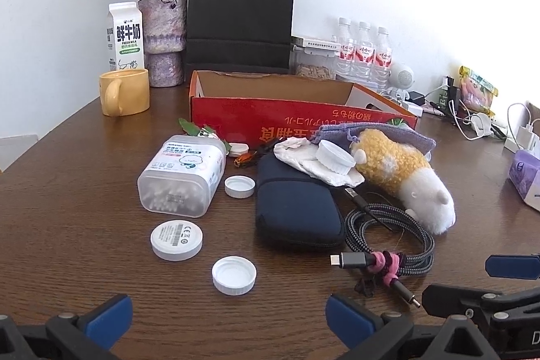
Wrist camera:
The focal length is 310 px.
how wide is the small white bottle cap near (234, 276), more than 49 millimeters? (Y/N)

N.

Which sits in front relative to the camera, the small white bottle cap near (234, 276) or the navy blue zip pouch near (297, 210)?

The small white bottle cap.

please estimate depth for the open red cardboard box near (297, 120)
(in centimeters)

37 centimeters.

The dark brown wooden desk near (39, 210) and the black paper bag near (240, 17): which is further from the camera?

The black paper bag.

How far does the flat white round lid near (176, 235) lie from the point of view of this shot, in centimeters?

24 centimeters.

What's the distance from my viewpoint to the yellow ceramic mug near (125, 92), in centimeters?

49 centimeters.

